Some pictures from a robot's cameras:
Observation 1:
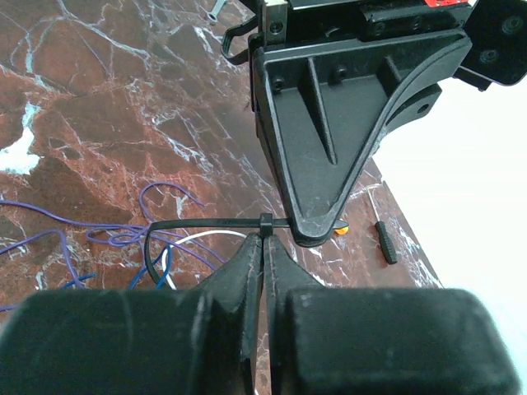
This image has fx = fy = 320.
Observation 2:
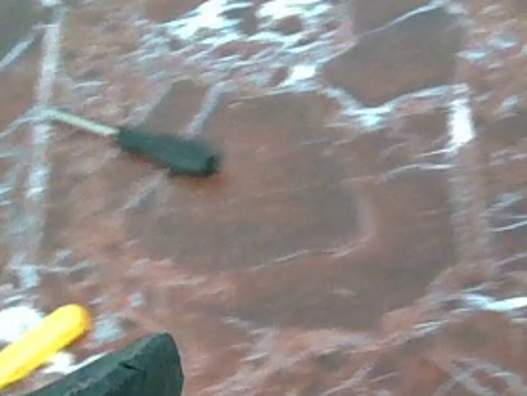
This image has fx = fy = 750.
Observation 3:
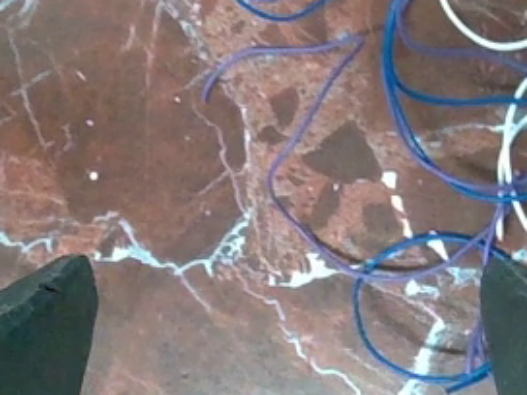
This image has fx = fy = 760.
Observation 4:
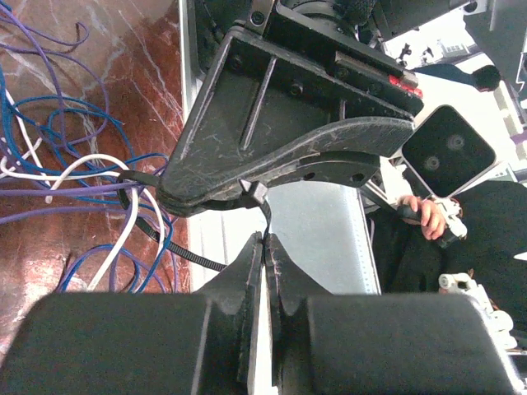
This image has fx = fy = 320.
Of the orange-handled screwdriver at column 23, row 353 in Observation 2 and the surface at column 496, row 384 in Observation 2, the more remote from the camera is the orange-handled screwdriver at column 23, row 353 in Observation 2.
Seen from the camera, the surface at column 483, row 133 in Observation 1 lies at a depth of 59.5 cm.
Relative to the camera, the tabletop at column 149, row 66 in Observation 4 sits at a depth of 28.0 cm.
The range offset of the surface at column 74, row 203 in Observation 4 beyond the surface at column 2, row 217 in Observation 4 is 3.3 cm.
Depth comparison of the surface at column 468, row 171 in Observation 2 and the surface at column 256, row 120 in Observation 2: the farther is the surface at column 256, row 120 in Observation 2.
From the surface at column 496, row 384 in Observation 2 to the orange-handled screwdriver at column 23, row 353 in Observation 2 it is 25.5 cm.
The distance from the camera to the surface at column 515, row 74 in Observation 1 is 17.6 cm.
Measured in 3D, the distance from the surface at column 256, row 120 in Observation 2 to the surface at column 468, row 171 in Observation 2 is 14.3 cm.
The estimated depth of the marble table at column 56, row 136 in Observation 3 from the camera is 36.0 cm.
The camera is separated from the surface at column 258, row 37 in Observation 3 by 31.0 cm.
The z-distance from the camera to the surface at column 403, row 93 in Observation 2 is 46.4 cm.
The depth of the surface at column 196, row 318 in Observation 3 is 31.7 cm.
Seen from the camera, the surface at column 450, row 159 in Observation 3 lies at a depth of 26.9 cm.
